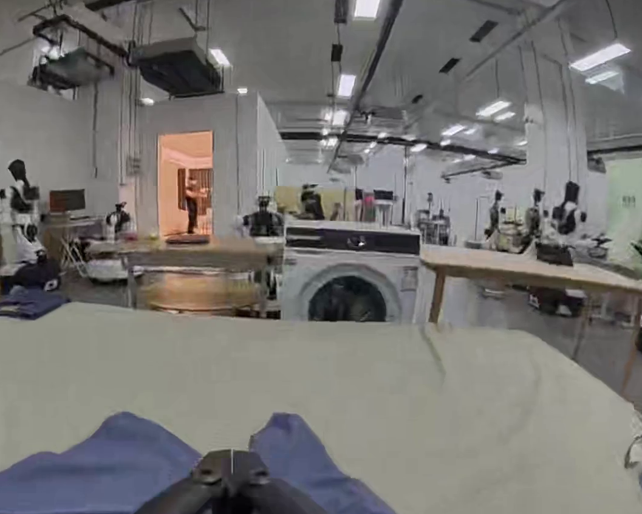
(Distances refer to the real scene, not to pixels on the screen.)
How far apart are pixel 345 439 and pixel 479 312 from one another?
3751 millimetres

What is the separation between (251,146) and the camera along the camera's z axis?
19.850ft

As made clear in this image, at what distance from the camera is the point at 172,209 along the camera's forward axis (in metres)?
6.223

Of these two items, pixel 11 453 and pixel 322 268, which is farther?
pixel 322 268

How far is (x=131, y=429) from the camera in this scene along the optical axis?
0.417 meters

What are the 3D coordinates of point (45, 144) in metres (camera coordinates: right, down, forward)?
(-4.131, -1.966, 4.067)

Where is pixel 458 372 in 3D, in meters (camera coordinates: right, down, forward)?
(0.337, 0.256, 0.763)

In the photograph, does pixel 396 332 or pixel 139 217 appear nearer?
pixel 396 332

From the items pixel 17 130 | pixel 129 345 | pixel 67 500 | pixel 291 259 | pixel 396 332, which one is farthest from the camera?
pixel 17 130

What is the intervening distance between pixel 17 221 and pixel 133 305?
2428 millimetres

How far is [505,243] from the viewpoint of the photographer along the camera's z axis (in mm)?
6053

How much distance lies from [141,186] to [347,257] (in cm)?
581.9

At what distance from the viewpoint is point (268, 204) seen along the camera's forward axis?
2918mm

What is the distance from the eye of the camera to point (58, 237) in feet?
11.891

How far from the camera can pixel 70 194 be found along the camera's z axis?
440.3 centimetres

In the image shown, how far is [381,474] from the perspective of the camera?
420 mm

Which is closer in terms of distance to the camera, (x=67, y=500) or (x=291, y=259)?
(x=67, y=500)

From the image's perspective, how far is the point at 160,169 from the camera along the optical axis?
5930 millimetres

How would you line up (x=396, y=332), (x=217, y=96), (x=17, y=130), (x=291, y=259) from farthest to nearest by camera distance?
1. (x=217, y=96)
2. (x=17, y=130)
3. (x=291, y=259)
4. (x=396, y=332)

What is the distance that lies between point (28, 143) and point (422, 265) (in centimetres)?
547.7

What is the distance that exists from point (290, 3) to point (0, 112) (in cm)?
547.8

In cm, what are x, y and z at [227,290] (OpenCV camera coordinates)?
(-53.4, 19.1, 192.7)

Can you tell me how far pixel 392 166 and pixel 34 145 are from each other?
7.318 m
